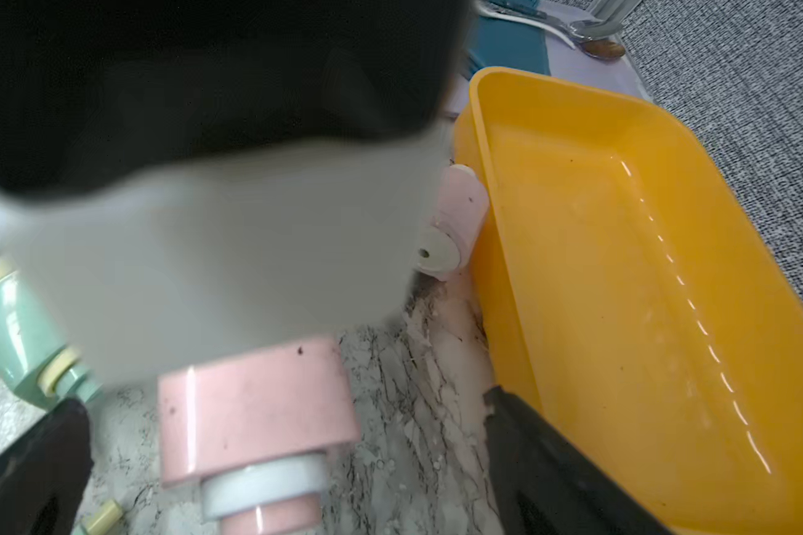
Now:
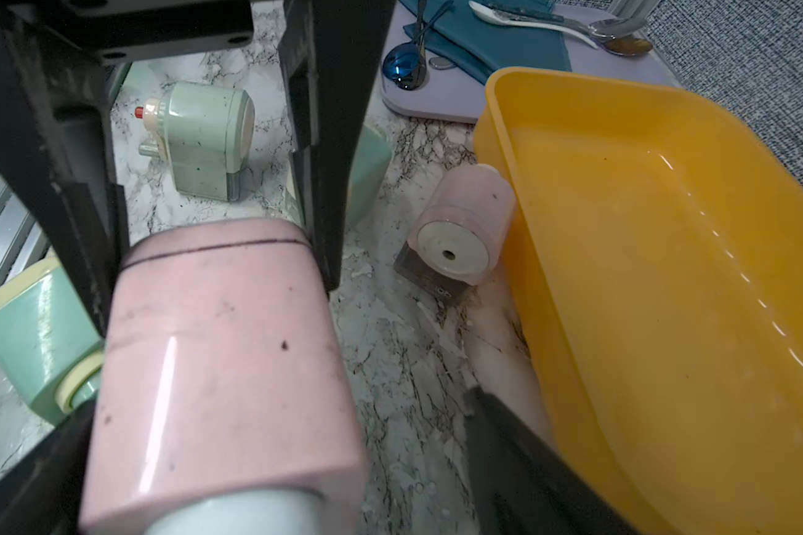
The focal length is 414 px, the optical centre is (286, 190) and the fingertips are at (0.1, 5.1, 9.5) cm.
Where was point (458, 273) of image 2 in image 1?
[430, 270]
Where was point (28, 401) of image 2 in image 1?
[10, 383]
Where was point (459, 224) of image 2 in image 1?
[436, 225]
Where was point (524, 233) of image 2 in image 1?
[493, 232]
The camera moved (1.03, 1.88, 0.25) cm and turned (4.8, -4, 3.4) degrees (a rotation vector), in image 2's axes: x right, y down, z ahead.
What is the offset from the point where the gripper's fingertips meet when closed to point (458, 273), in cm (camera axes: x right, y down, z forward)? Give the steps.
Match in image 1: (430, 270)
Lens distortion: small
Without the rotation = (430, 270) rotated by (-4.8, 4, -3.4) degrees = (472, 299)
Disparity in y = 299 − 273 = 26 px
Pixels from centre = 299 − 190 = 109 px
Depth = (focal length × move down − pixels from centre × move ahead) / disparity = (414 × 1.88 − 109 × 0.25) / 26 = (778.32 − 27.25) / 26 = 751.07 / 26 = 28.9 cm
Right of the camera ≈ 12.0 cm
Down from the camera ≈ 5.4 cm
Offset = (right, down, depth) − fingertips = (12.0, 5.4, 28.9) − (0.1, 5.1, 9.5) = (11.9, 0.3, 19.4) cm
Between the fingers? no
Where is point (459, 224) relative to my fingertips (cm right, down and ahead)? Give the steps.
Match in image 1: (436, 225)
Lens distortion: small
Without the rotation = (436, 225) rotated by (-4.8, 4, -3.4) degrees = (474, 252)
Disparity in y = 252 − 224 = 28 px
Pixels from centre = 252 − 190 = 62 px
Depth = (focal length × move down − pixels from centre × move ahead) / disparity = (414 × 1.88 − 62 × 0.25) / 28 = (778.32 − 15.5) / 28 = 762.82 / 28 = 27.2 cm
Right of the camera = (x − centre x) × depth / focal length = (459 − 286) × 27.2 / 414 = 11.4 cm
Down from the camera = (y − centre y) × depth / focal length = (224 − 190) × 27.2 / 414 = 2.2 cm
Offset = (right, down, depth) − fingertips = (11.4, 2.2, 27.2) − (0.1, 5.1, 9.5) = (11.3, -2.9, 17.7) cm
Between the fingers? no
